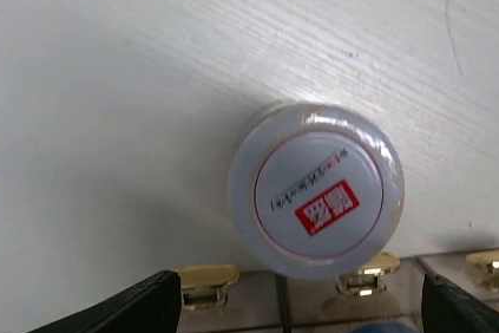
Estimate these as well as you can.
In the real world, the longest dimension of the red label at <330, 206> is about 2 centimetres.
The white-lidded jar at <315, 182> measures 6 centimetres across.
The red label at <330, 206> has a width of 1 centimetre.
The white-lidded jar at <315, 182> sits 16 centimetres from the camera.
